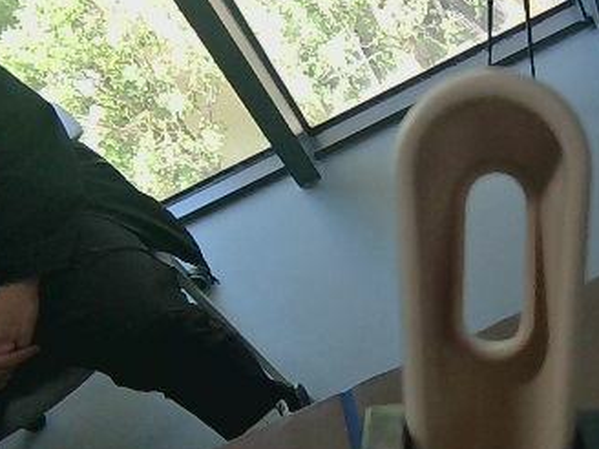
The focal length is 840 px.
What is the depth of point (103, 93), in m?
2.161
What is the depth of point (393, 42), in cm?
225.8
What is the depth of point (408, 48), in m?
2.280
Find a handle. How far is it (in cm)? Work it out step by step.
Position in the image: (486, 402)
Edges: (404, 388), (570, 388)
Size in pixels = 570 - 404 = 166 px
Real size ~ 2.8 cm
Distance from the camera = focal length * real size / size in pixels = 840 * 2.8 / 166 = 14.2 cm
